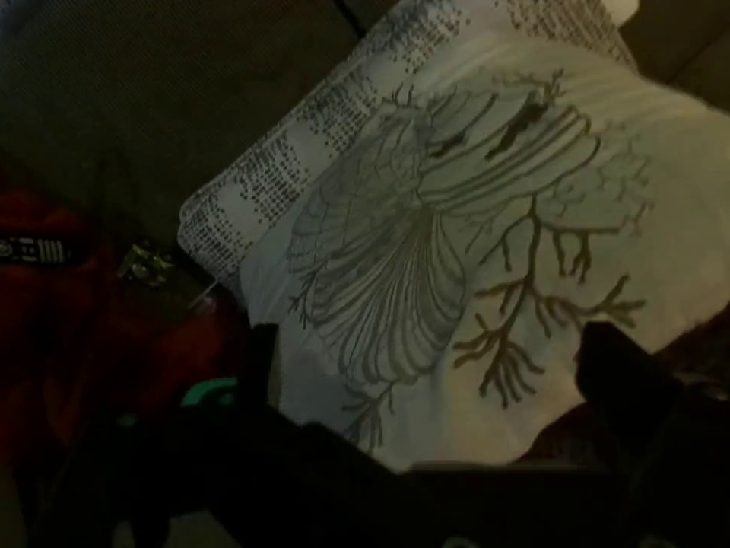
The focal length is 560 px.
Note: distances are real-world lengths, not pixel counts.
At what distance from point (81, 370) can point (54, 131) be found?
33.4 centimetres

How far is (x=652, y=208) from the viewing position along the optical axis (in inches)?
14.10

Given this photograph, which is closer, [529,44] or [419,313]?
[419,313]

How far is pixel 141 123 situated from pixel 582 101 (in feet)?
1.895

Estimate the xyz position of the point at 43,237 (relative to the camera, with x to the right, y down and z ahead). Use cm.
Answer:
(-45.7, -5.3, 76.7)

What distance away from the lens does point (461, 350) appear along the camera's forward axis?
0.379 m

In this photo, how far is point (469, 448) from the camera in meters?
0.364

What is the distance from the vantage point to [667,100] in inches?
16.23

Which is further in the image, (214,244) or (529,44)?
(214,244)

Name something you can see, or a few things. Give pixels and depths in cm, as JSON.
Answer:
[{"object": "black remote", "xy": [23, 249], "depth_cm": 76.8}, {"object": "white pillow", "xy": [522, 190], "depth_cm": 40.0}]

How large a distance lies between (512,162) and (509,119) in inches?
1.62

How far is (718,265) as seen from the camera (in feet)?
1.112

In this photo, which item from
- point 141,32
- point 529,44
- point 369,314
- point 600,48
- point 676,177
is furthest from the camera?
point 141,32

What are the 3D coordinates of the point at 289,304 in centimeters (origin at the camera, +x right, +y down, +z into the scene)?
(-6.8, 2.8, 49.4)

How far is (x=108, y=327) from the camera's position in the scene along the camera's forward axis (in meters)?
0.796

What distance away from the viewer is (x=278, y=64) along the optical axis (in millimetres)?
742

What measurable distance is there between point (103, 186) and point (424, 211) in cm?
55.3

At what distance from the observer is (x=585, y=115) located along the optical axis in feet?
1.351
